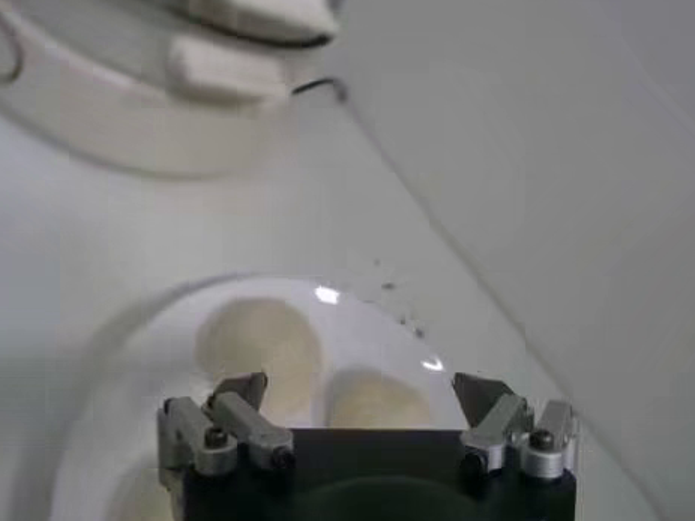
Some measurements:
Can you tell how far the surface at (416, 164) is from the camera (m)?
0.552m
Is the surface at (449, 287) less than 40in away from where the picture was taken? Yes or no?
yes
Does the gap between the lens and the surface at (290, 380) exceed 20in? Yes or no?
no
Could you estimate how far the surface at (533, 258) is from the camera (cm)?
51.3cm
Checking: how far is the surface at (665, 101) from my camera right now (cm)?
42.1cm
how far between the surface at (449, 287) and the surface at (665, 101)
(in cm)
24.4cm
